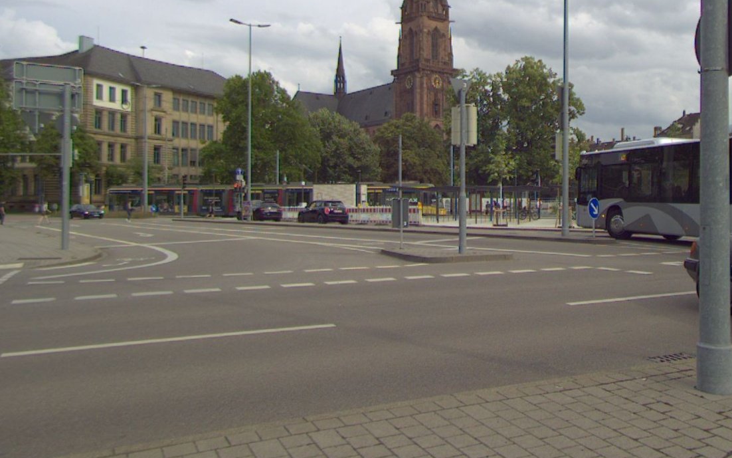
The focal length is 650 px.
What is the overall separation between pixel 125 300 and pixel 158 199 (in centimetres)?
6646

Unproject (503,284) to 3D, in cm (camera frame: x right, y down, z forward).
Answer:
(206, 79, 963)

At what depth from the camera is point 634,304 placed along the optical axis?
795 cm

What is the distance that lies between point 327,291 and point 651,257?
7422mm

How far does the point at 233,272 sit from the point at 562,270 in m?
5.56

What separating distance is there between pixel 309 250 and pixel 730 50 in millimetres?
13547

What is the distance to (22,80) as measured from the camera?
1998 centimetres

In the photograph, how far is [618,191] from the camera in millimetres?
20311

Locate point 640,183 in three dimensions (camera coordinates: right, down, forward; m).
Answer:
(8.91, -1.40, 20.24)

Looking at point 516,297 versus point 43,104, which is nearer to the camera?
point 516,297

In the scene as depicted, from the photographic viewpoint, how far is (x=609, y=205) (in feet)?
68.7

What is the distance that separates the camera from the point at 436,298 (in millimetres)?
8663

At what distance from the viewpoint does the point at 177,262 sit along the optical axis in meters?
14.1

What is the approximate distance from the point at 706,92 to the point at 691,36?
448 mm

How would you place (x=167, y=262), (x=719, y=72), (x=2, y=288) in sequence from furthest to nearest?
(x=167, y=262), (x=2, y=288), (x=719, y=72)

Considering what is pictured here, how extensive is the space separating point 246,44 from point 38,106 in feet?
78.3

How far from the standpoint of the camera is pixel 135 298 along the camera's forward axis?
348 inches

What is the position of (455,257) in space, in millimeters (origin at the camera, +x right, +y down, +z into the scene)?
(1826, 552, 13170)

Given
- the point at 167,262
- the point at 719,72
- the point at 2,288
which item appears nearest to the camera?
the point at 719,72

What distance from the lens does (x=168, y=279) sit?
1057cm

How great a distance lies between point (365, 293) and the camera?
9.06 m

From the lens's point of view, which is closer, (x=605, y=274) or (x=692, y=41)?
(x=692, y=41)

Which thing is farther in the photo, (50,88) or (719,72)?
(50,88)
